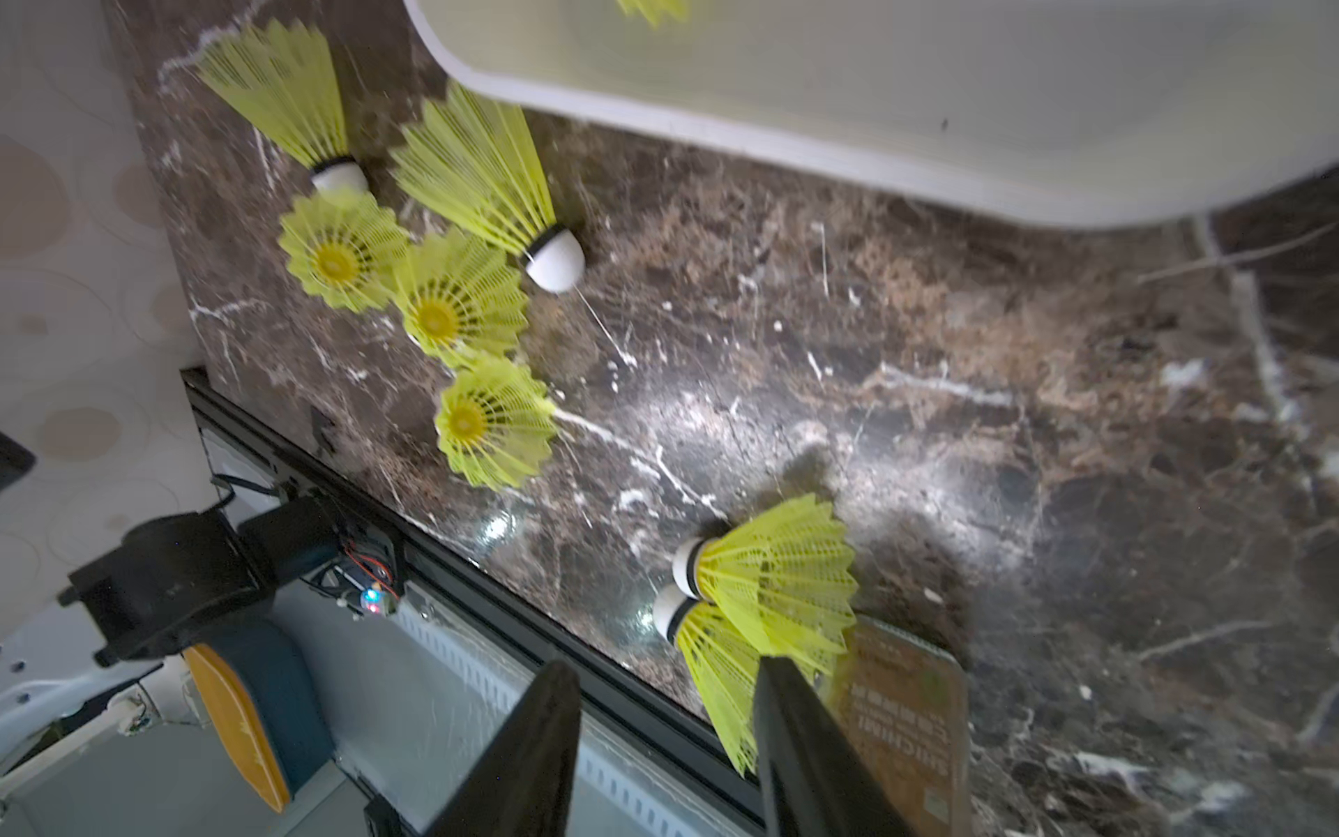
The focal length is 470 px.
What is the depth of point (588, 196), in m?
0.215
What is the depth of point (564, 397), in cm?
26.1
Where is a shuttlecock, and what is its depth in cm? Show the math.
Pixel: (467, 161)
Edge pixels: (472, 232), (533, 145)
Apparent span = √((533 − 472)² + (232 − 145)²) = 106 px
Actual span ≈ 4.4 cm
Depth = focal length × actual span / apparent span = 470 × 4.4 / 106 = 19.5 cm
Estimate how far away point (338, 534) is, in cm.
42.7
